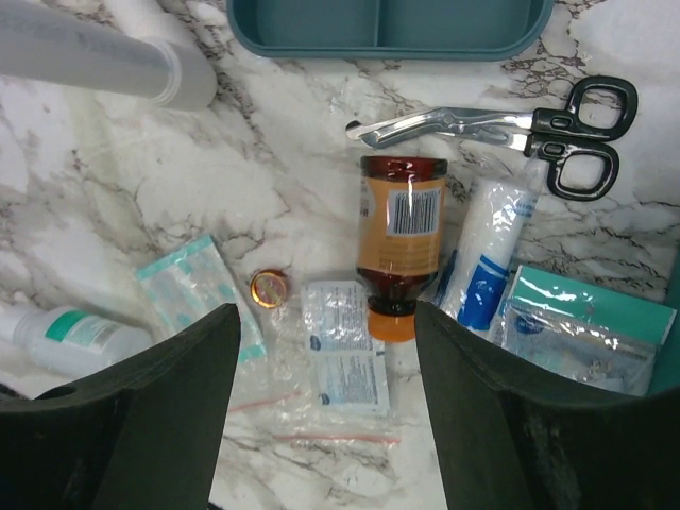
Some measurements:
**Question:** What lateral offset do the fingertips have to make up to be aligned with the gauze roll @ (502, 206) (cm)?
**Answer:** Should be 8.7 centimeters to the right.

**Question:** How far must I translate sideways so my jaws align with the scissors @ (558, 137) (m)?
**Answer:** Something like 0.120 meters to the right.

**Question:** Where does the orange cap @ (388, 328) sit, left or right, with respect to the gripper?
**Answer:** Looks like right.

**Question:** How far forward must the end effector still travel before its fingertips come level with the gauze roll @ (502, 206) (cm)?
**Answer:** Approx. 7.3 centimeters.

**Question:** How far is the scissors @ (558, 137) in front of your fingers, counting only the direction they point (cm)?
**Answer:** I'd say 10.5 centimeters.

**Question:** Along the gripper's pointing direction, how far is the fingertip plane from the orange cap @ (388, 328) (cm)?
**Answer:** That'd be 3.6 centimeters.

